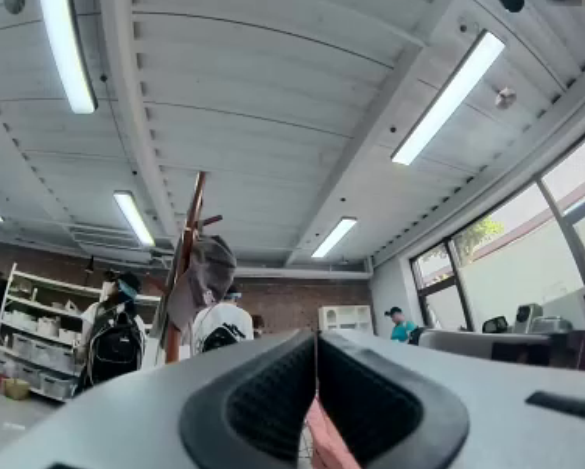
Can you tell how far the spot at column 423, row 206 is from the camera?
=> The depth is 3.13 m.
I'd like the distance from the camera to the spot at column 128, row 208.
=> Its depth is about 2.37 m.
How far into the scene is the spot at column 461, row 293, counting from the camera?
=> 3.00 m.
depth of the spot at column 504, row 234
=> The camera is 2.48 m from the spot at column 504, row 234.
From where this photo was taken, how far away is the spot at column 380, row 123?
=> 1.67 m.
